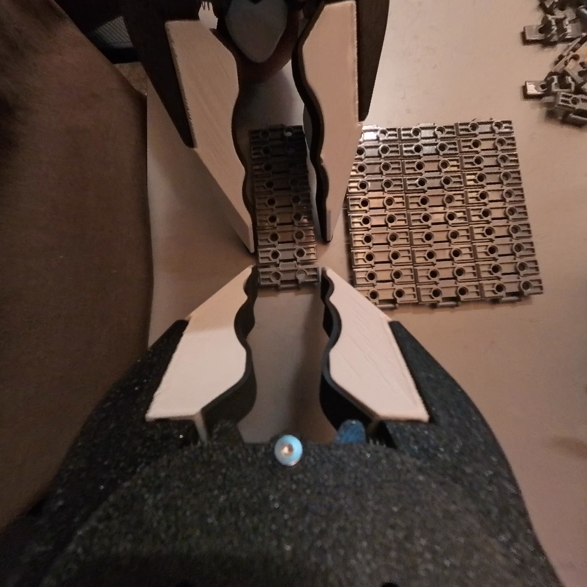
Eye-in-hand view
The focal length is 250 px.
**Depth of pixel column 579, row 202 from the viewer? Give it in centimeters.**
Roughly 16.5 centimeters.

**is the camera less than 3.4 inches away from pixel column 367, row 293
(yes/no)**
No.

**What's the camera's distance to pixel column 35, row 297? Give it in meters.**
Roughly 0.128 meters.

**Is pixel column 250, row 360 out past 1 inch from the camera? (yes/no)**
Yes.

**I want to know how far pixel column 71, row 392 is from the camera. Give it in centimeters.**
Roughly 13.1 centimeters.

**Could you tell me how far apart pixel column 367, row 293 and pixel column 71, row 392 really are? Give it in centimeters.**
Roughly 17.4 centimeters.

